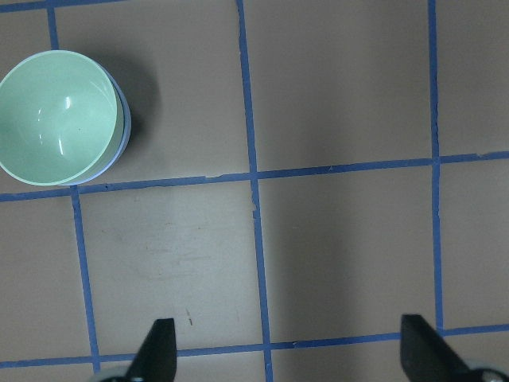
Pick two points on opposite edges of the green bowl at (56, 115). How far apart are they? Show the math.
Actual size ≈ 15.2 cm
Opposite edges: (65, 50), (65, 185)
Apparent size = 185 − 50 = 135 px
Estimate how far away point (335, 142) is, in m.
0.481
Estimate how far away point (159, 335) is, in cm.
13.0
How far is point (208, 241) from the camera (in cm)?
49.4
